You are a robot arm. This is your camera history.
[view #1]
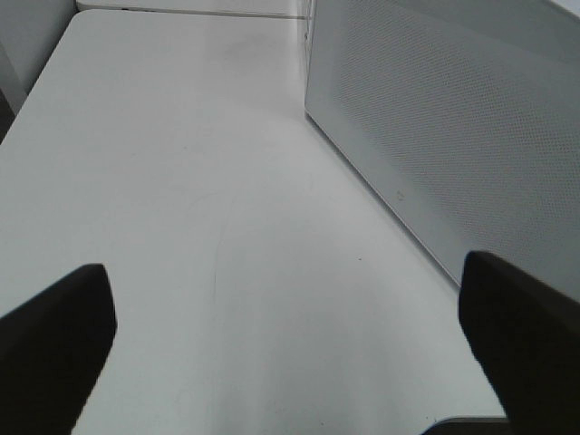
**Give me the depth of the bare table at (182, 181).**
approx. 18.5 inches

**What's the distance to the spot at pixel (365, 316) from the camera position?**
approx. 15.0 inches

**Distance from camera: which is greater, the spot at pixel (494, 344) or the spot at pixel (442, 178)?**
the spot at pixel (442, 178)

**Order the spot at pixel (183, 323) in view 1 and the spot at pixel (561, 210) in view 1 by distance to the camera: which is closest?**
the spot at pixel (561, 210) in view 1

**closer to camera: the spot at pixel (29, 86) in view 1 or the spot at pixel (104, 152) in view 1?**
the spot at pixel (104, 152) in view 1

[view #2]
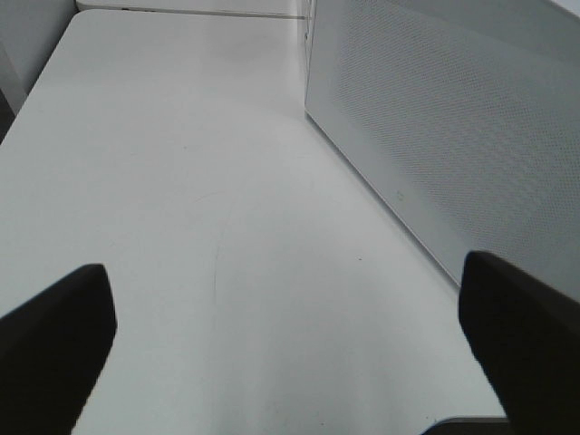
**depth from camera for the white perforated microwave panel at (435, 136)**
approx. 14.0 inches

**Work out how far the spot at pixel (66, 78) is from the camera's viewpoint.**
approx. 22.6 inches

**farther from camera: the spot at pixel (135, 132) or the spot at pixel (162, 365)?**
the spot at pixel (135, 132)

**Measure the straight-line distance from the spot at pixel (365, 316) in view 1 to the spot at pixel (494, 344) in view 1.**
approx. 11.1 inches

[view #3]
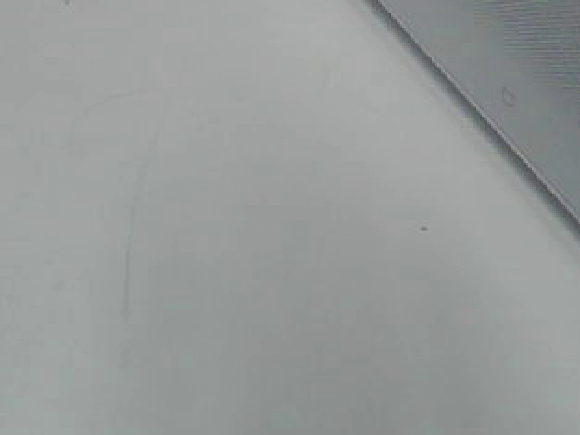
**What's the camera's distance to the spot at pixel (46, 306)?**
approx. 15.5 inches

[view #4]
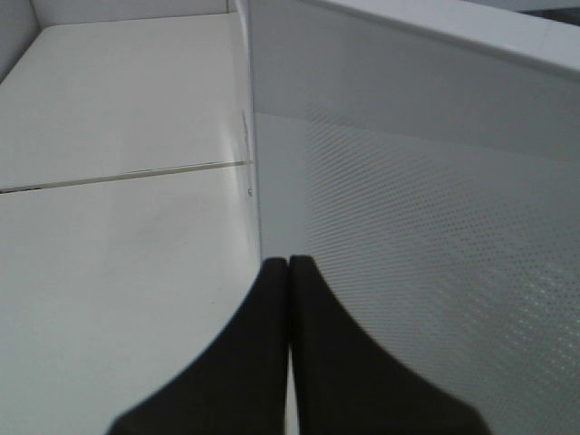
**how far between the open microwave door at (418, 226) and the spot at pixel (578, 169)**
approx. 2.7 inches

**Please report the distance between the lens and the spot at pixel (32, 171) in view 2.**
approx. 18.6 inches

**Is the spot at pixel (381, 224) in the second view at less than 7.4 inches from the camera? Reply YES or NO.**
NO

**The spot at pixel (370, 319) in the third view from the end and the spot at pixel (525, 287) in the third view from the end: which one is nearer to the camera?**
the spot at pixel (525, 287) in the third view from the end

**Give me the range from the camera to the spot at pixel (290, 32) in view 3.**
approx. 19.3 inches

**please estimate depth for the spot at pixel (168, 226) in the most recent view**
approx. 17.9 inches

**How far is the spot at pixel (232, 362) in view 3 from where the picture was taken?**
approx. 15.2 inches

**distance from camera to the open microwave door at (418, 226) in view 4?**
approx. 7.5 inches

